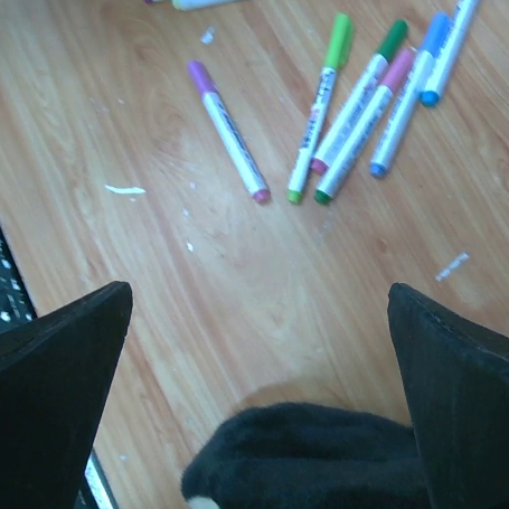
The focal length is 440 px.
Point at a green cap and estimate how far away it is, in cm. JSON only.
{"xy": [340, 41], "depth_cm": 31.3}
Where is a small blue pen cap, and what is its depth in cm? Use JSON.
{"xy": [440, 25], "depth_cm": 30.2}
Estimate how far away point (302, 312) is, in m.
0.309
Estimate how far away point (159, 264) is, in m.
0.331
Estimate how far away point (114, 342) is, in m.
0.137
